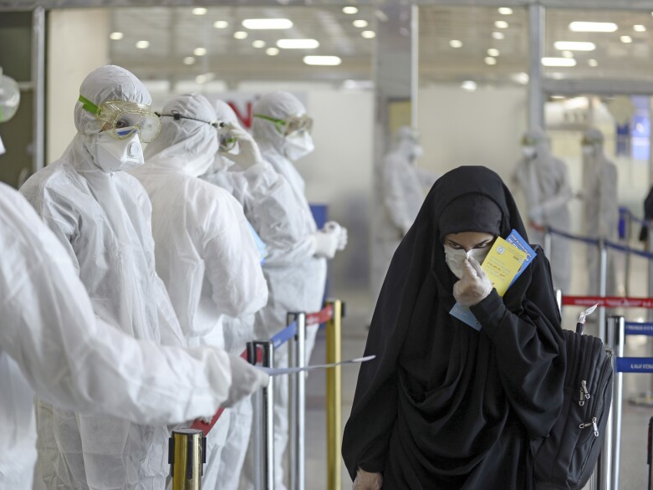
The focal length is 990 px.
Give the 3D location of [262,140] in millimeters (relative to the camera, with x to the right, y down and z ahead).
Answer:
(-370, -599, 5707)

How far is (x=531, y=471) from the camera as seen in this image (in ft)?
7.93

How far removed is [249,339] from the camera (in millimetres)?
4664

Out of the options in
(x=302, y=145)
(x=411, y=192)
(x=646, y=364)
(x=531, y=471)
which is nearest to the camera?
(x=531, y=471)

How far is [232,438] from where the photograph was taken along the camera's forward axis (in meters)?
4.27

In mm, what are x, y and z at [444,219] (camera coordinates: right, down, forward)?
(294, -64, 2468)

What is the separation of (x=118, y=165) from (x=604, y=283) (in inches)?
231

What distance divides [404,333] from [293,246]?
2.48 meters

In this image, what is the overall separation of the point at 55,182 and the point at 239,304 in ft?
3.27

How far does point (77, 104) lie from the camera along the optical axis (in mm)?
3050

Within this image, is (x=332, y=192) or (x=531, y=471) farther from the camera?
(x=332, y=192)

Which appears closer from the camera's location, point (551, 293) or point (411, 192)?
point (551, 293)

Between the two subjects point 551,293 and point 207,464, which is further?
point 207,464

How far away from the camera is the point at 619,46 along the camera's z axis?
34.2ft

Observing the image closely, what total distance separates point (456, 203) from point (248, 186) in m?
2.54

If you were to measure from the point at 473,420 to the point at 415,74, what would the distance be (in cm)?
818

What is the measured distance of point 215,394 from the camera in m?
1.79

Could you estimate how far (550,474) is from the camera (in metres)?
2.37

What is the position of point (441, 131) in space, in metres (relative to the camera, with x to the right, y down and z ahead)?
(1.21, -1.19, 10.40)

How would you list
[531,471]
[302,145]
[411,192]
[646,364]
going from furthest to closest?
[411,192]
[302,145]
[646,364]
[531,471]

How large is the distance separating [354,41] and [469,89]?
132 centimetres

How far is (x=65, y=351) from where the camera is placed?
1654 millimetres

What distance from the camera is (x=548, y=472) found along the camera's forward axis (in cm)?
238
